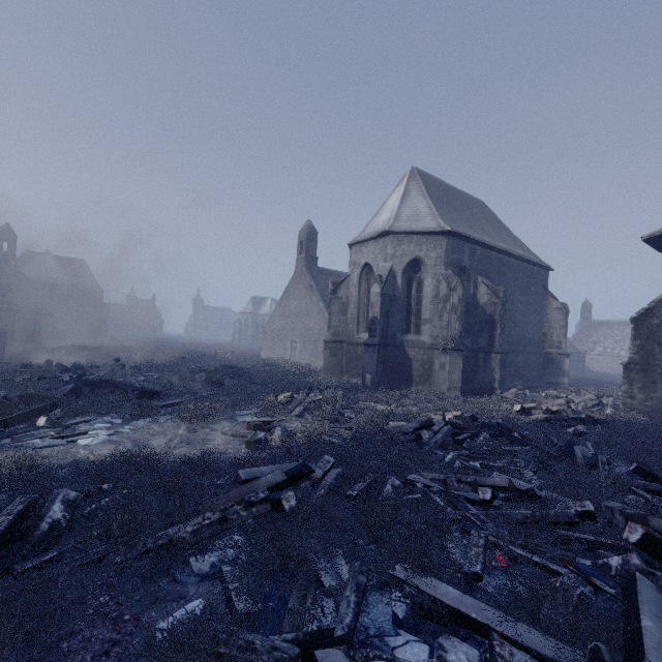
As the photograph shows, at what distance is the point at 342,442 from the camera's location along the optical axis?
22.2ft

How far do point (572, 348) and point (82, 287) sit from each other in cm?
7203

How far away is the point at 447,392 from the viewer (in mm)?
13812

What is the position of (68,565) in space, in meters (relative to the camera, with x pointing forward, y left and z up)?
(3.04, 2.41, -2.15)

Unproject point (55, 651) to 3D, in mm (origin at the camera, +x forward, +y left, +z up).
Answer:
(2314, 1928, -2239)

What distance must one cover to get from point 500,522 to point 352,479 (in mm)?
2015

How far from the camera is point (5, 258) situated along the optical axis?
37375 millimetres

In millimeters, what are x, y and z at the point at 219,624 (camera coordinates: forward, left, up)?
(2277, 765, -2018)

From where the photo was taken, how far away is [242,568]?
3.11 m

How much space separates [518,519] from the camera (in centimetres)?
415

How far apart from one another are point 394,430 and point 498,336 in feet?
34.8

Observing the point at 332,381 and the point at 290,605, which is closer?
the point at 290,605

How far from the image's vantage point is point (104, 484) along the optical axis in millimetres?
4402

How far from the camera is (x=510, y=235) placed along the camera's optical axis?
68.2 feet

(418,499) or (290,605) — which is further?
(418,499)

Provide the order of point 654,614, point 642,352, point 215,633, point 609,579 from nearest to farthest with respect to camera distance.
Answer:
point 215,633, point 654,614, point 609,579, point 642,352

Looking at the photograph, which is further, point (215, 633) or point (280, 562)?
point (280, 562)

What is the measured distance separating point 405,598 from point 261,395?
8592 mm

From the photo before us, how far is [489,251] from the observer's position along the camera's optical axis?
56.4 ft

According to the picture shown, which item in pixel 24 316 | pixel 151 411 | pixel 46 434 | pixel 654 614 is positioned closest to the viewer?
pixel 654 614

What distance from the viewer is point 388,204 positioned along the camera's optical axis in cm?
1759

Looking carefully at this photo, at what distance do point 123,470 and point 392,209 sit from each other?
15833mm

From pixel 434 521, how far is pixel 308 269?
2676 centimetres
